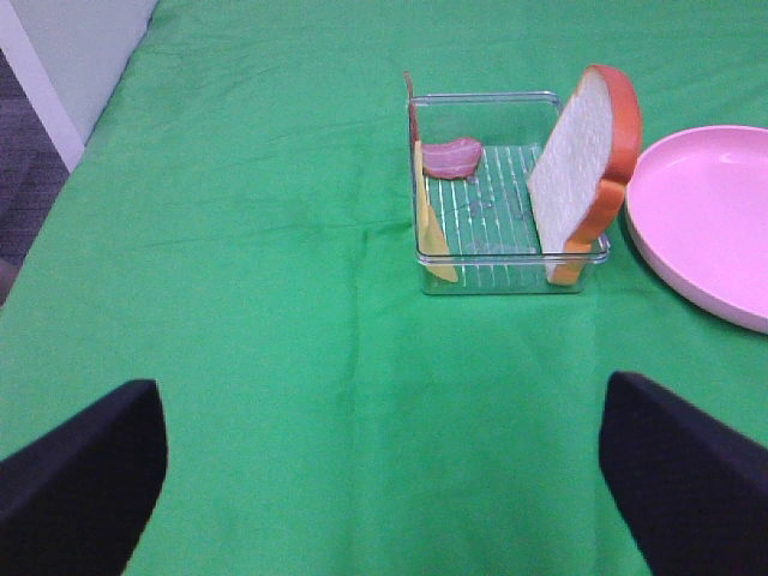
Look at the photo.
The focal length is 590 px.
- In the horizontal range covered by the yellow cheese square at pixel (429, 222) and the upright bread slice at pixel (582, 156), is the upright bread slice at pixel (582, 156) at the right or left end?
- right
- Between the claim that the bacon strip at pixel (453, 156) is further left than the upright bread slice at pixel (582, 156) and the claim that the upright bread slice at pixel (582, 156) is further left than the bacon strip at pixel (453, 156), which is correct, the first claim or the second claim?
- the first claim
